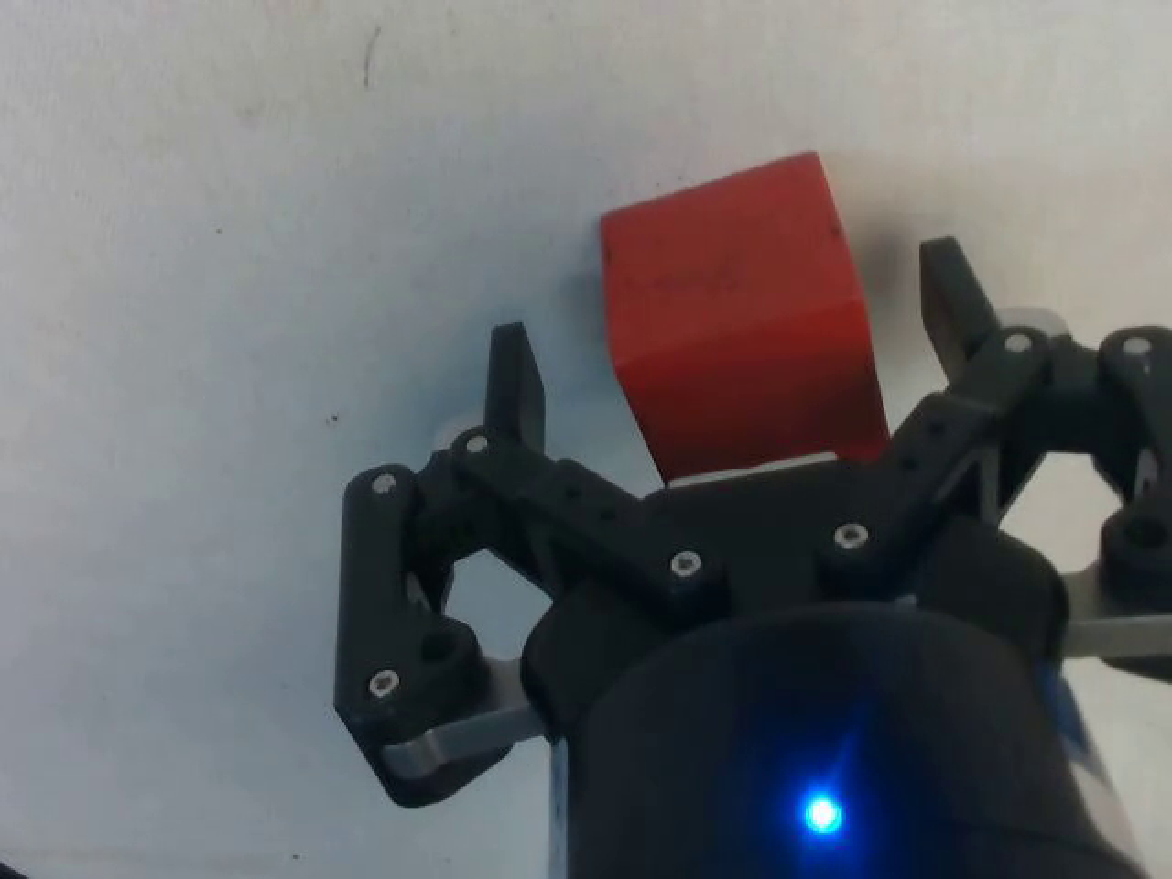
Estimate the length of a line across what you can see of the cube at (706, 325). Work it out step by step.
Physical span ≈ 4.9 cm
Edges: (608, 341), (865, 300)
Span in the image = √((865 − 608)² + (341 − 300)²) = 260 px
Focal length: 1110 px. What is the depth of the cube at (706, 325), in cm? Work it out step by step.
Distance from the camera = focal length × physical span / span in the image = 1110 × 4.9 / 260 = 20.9 cm
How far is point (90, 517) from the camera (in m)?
0.32
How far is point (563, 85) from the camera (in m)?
0.23
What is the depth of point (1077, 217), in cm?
25.4
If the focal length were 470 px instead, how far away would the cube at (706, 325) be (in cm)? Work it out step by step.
Distance from the camera = focal length × physical span / span in the image = 470 × 4.9 / 260 = 8.9 cm
